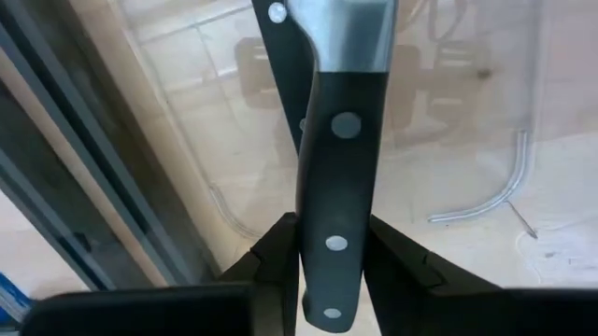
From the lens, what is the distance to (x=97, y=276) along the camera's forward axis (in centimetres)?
17.8

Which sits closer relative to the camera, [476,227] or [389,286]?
[389,286]

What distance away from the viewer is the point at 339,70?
0.220 feet

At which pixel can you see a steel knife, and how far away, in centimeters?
(338, 177), 7.7 centimeters

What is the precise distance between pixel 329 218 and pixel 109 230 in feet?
0.47

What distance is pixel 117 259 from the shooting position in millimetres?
173

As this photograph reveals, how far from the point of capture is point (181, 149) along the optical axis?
148mm

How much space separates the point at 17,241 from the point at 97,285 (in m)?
0.06

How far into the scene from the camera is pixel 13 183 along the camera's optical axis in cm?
14.4

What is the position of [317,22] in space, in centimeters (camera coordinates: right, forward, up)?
(0.3, 6.4, 3.2)

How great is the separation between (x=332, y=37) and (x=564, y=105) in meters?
0.10

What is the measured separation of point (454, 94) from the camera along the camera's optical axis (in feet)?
0.38

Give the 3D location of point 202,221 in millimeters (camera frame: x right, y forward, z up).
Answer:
(-56, 170, -29)

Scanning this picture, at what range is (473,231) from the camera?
0.15 metres

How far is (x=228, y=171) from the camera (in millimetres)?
151

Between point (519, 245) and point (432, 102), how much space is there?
9.2 centimetres

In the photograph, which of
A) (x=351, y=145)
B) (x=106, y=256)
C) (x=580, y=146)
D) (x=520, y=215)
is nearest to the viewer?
(x=351, y=145)

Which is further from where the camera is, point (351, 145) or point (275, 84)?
point (275, 84)
